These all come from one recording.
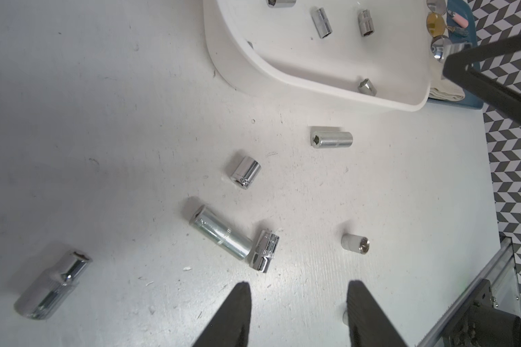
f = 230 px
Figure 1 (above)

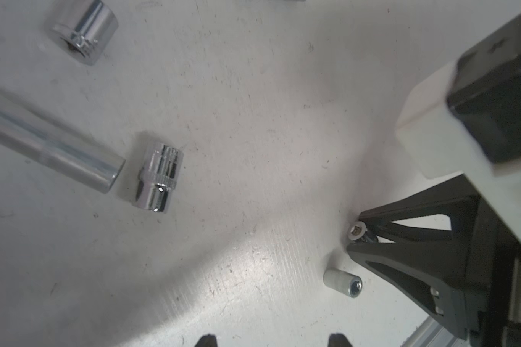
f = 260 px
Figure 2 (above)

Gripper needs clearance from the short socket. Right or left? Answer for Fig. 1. left
